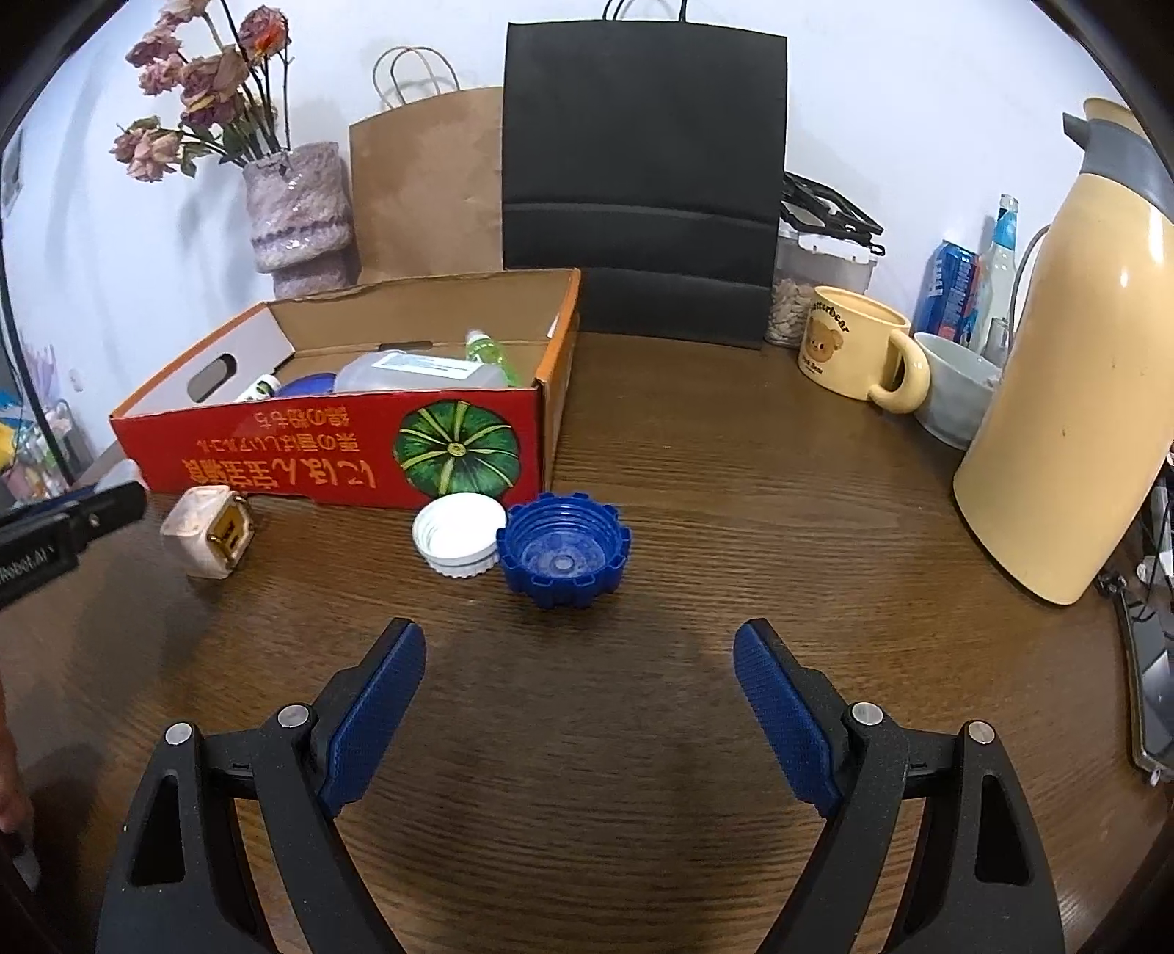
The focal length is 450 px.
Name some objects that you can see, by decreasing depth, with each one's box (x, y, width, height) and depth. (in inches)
1. brown paper bag: [350, 87, 153, 196], 14.2 in
2. flower vase: [243, 142, 111, 155], 13.6 in
3. yellow mug: [798, 286, 132, 128], 11.8 in
4. red cardboard box: [111, 270, 469, 239], 7.4 in
5. white plastic cap: [412, 493, 95, 85], 7.3 in
6. blue plastic cap: [497, 493, 135, 116], 7.1 in
7. blue plastic cap: [733, 625, 109, 193], 2.7 in

